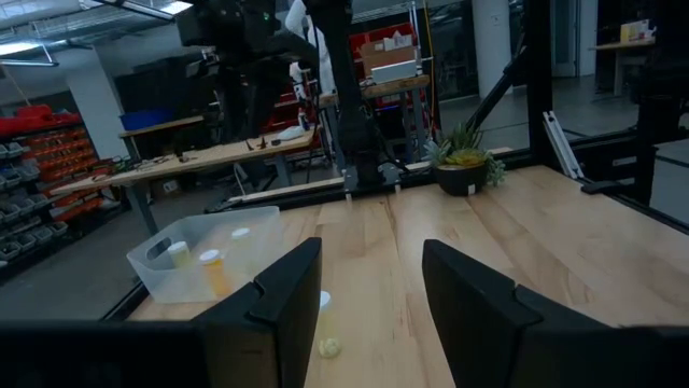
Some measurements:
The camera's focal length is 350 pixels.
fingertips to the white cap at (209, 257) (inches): 16
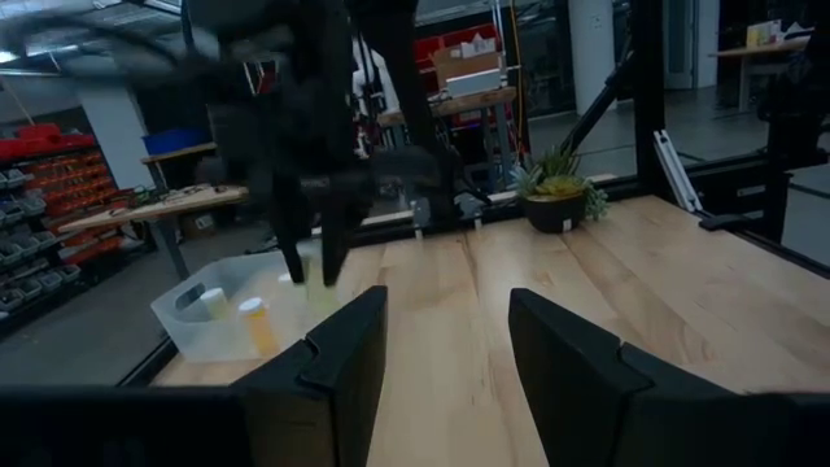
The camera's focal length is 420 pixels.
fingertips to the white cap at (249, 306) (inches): 16
